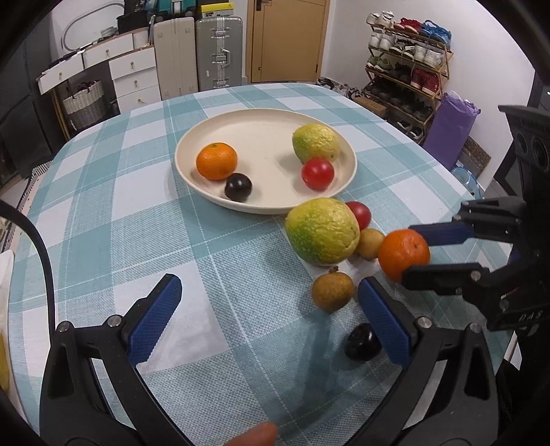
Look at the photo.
> is the cream plate near (268, 120) more distant from the lens than the shoe rack near (406, 69)
A) Yes
B) No
B)
> Pick the farther one: pixel (135, 99) or the red tomato near (317, 173).
A) the red tomato near (317, 173)
B) pixel (135, 99)
B)
> Say which is more distant from the camera: pixel (245, 59) or the dark plum near (363, 341).
A) the dark plum near (363, 341)
B) pixel (245, 59)
B)
> Need to know the nearer one: pixel (255, 64) or pixel (294, 373).
A) pixel (294, 373)
B) pixel (255, 64)
A)
> How far is the red tomato near (317, 173) located from the shoe rack near (406, 69)?
A) 197.2 centimeters
B) 323.7 centimeters
A)
> Report the depth value at the bigger yellow-green fruit near (321, 231).
A) 14.7 centimeters
B) 3.4 centimeters
C) 30.5 centimeters
D) 7.1 centimeters
A)
> Okay, pixel (270, 208) versus pixel (238, 154): which one's closer to the camera?
A) pixel (270, 208)
B) pixel (238, 154)
A)
